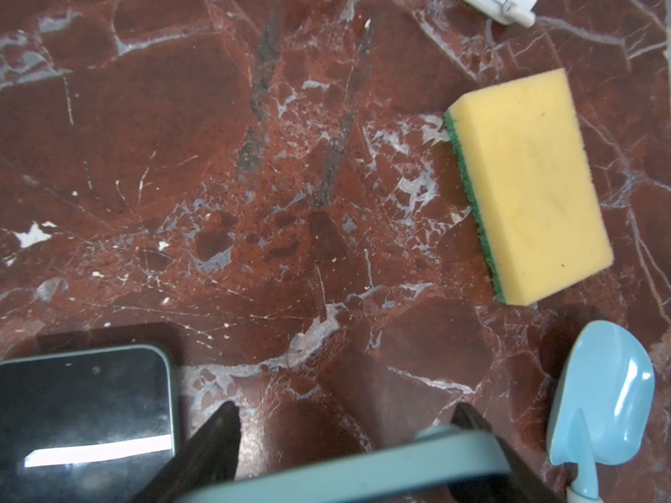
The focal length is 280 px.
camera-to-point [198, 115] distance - 14.5 cm.
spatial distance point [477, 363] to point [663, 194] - 19.6 cm.
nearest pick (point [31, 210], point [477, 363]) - Point [31, 210].
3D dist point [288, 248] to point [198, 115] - 7.7 cm.
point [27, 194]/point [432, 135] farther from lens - Point [432, 135].
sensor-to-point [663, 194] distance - 20.9 cm.
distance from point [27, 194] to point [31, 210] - 0.7 cm.
